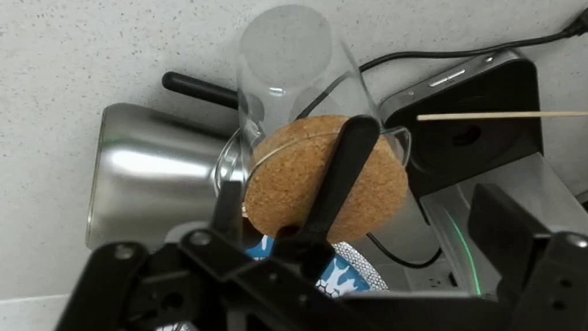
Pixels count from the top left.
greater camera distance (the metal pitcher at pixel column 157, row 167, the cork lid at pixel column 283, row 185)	The metal pitcher
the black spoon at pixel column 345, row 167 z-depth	260 mm
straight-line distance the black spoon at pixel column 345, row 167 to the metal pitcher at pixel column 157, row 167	214 mm
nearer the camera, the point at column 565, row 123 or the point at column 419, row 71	The point at column 419, row 71
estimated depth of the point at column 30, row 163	515 mm
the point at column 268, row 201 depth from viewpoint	293 mm
